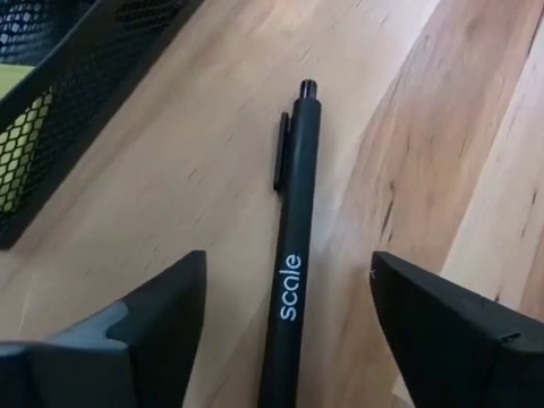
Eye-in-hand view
Operator: How far away from the viewer does the point at (x=108, y=313) sit?
Robot: About 67 mm.
Operator: Give me the range from the camera to the black pen at (x=295, y=227).
Robot: About 106 mm.
Operator: How far off is the point at (x=50, y=151) from the black pen at (x=295, y=227)?
Robot: About 74 mm.
Operator: From the point at (x=28, y=142), how far is the point at (x=235, y=214)?
Robot: About 61 mm.
Operator: Find the distance between the point at (x=186, y=180) and the point at (x=382, y=238).
Robot: About 64 mm.
Operator: How much distance separates the camera from the point at (x=235, y=214)?
Robot: About 112 mm.
Operator: What's the distance from my viewpoint to the point at (x=382, y=238)?
Robot: About 115 mm.
Operator: How much distance separates the camera from the point at (x=186, y=180)?
Robot: About 114 mm.
